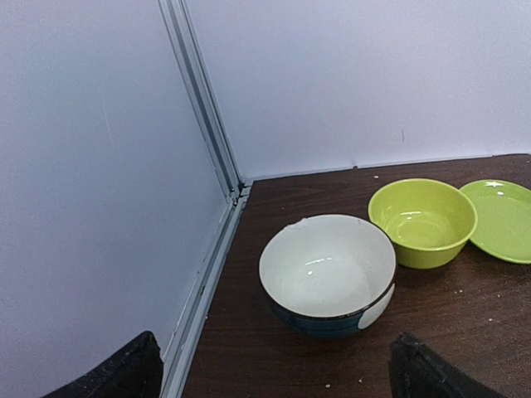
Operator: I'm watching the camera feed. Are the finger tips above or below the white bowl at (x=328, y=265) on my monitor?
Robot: Below.
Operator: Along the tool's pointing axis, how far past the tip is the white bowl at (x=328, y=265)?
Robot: 0.151 meters.
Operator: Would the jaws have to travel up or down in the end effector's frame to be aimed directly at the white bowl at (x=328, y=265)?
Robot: Down.
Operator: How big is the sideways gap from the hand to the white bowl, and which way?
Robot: Right: 0.051 meters.
